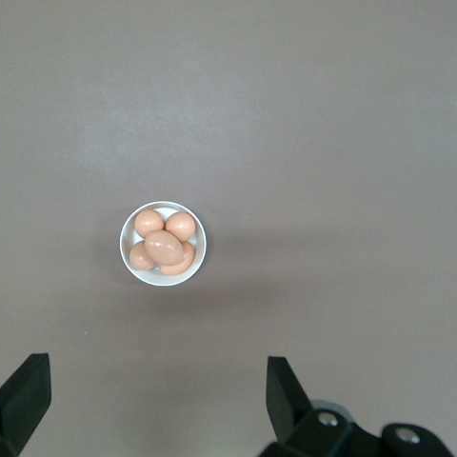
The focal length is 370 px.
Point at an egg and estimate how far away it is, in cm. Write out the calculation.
Location: (163, 247)
Endpoints: (146, 248), (182, 248)
Apparent size = 182 - 146 = 36 px
Real size ≈ 4.8 cm
Distance = focal length * real size / apparent size = 370 * 4.8 / 36 = 49.3 cm
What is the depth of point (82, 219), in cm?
54.9
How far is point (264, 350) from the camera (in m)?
0.582
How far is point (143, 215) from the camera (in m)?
0.501
